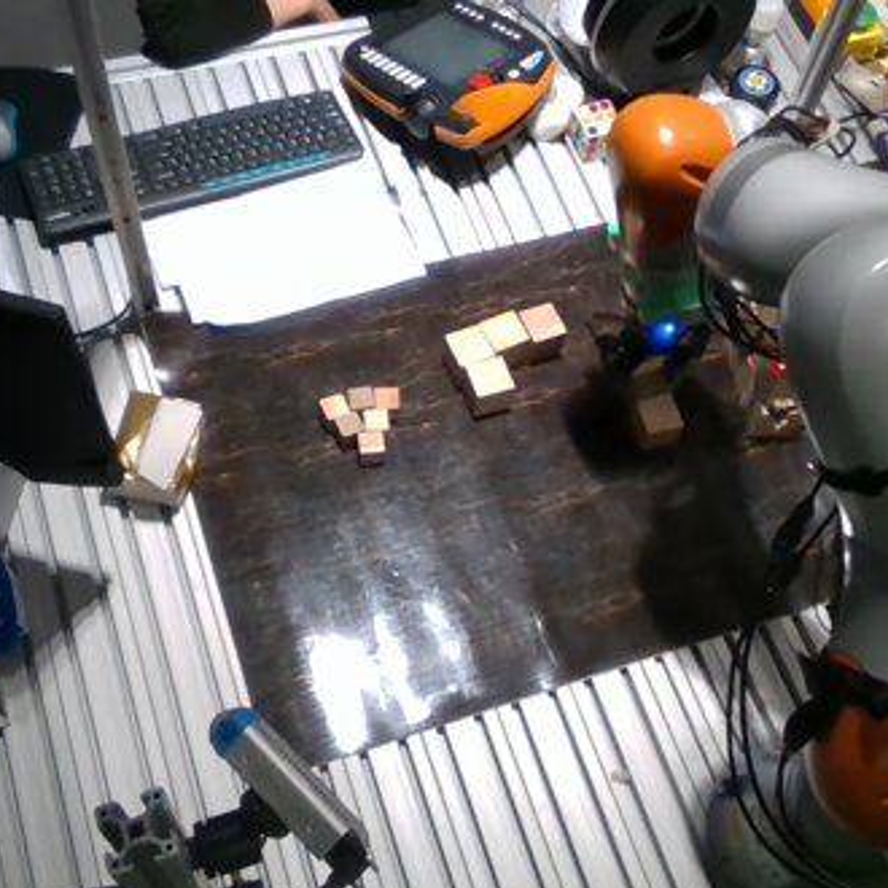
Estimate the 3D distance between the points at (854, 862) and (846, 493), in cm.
30.2
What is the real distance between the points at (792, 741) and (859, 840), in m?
0.09
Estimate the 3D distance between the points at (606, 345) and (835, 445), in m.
0.57
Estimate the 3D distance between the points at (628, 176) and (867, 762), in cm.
59.1
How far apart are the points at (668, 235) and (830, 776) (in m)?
0.56
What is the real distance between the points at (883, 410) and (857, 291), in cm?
8.6
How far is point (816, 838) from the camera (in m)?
1.00
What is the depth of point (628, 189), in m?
1.20
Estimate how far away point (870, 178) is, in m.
0.97
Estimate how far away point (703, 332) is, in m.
1.46
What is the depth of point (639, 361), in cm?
146.5
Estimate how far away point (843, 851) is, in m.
0.98
